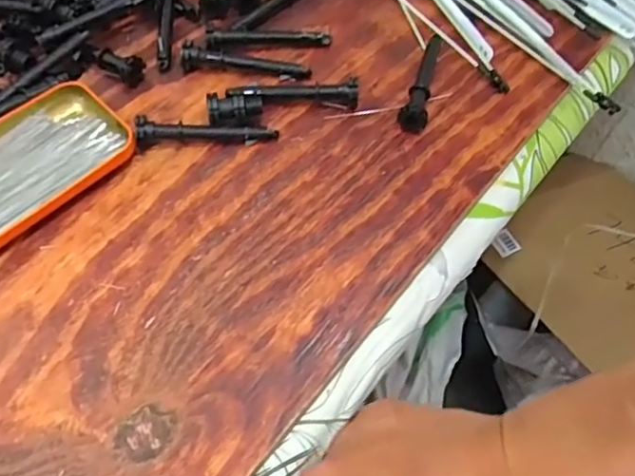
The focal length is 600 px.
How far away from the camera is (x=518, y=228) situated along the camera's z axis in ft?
2.997

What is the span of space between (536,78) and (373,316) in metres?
0.246

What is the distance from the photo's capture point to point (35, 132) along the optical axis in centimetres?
41.4

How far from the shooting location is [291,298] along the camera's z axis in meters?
0.364

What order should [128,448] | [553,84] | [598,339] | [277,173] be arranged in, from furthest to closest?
[598,339], [553,84], [277,173], [128,448]

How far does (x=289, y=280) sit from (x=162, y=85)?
191mm

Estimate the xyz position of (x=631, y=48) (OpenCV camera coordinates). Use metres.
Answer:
(0.281, -0.169, 0.523)

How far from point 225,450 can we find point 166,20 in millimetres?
322

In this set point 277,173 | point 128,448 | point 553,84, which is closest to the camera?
point 128,448

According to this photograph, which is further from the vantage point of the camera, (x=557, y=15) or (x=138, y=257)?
(x=557, y=15)

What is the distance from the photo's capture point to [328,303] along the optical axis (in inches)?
14.27

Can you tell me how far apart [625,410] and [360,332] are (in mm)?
191

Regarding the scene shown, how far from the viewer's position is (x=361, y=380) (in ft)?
1.178

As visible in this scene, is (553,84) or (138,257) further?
(553,84)

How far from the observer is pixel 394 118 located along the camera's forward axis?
17.15 inches

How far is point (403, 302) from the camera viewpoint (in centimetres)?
38.2

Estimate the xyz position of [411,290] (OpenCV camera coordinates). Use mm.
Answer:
(61, 34, 387)

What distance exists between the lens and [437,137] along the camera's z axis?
43.0 centimetres

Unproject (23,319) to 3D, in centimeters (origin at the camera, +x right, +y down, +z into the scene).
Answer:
(-17.2, 4.8, 35.5)

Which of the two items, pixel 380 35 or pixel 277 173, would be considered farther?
pixel 380 35

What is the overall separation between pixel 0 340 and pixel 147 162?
14.4 centimetres

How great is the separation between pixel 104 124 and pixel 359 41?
0.684 feet

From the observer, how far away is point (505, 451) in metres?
0.180
